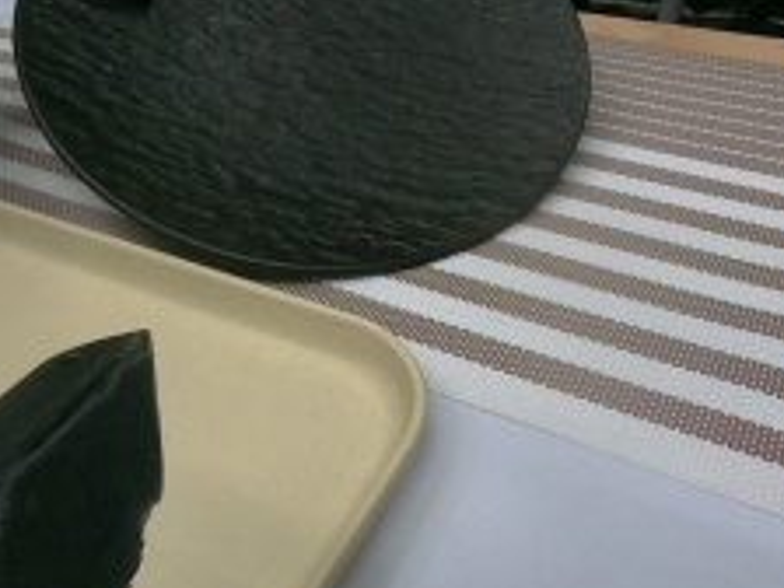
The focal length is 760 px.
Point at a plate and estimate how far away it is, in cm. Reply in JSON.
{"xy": [309, 71], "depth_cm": 28.4}
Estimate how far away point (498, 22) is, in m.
0.303
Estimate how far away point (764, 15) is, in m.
1.798
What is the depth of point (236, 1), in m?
0.292
